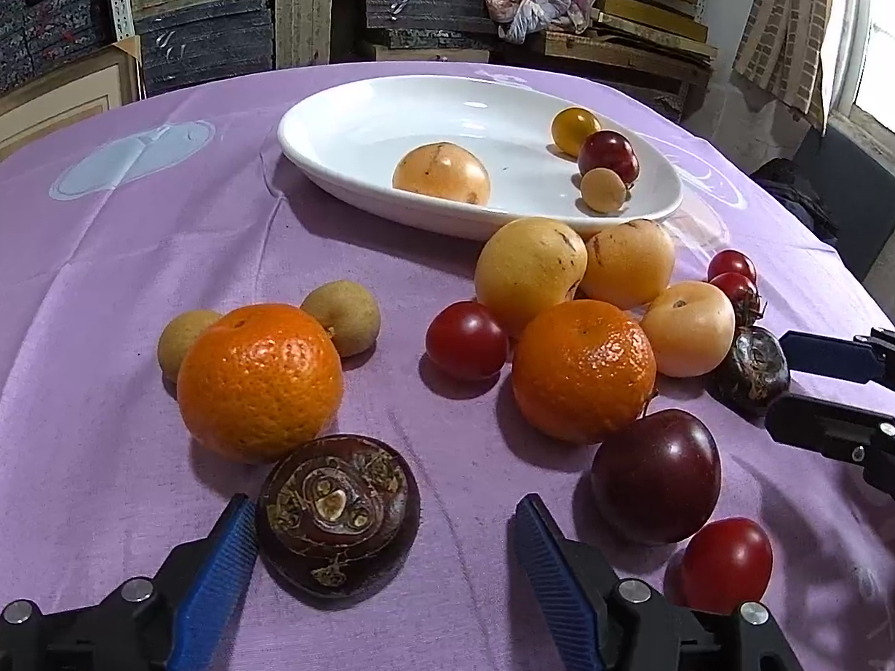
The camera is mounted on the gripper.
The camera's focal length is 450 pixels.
- Consider two statements: the tan round fruit located at (530, 265) is to the right of the red tomato located at (728, 562), and the tan round fruit located at (530, 265) is to the left of the red tomato located at (728, 562). Which statement fails, the first claim or the second claim?
(A) the second claim
(B) the first claim
- B
- If this photo is mirrored horizontally, which side of the tan round fruit located at (530, 265) will the red tomato located at (728, 562) be on, right or left?
(A) right
(B) left
- B
